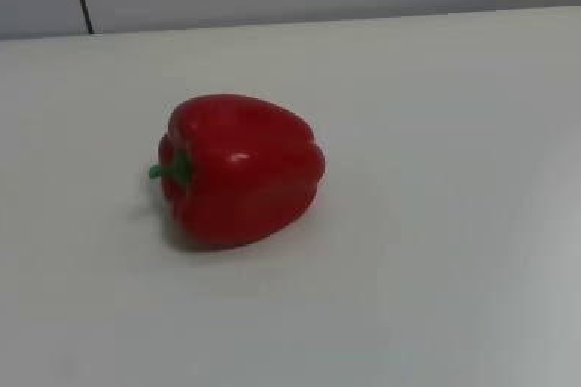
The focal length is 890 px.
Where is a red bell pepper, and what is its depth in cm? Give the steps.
Location: (240, 167)
Edge pixels: (167, 200), (308, 125)
Apparent size = sqrt((308 - 167)^2 + (200 - 125)^2) = 160 px
Real size ≈ 9.0 cm
Distance = focal length * real size / apparent size = 890 * 9.0 / 160 = 50.1 cm
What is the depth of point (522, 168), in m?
0.578
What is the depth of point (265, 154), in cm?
49.2
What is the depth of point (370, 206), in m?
0.553
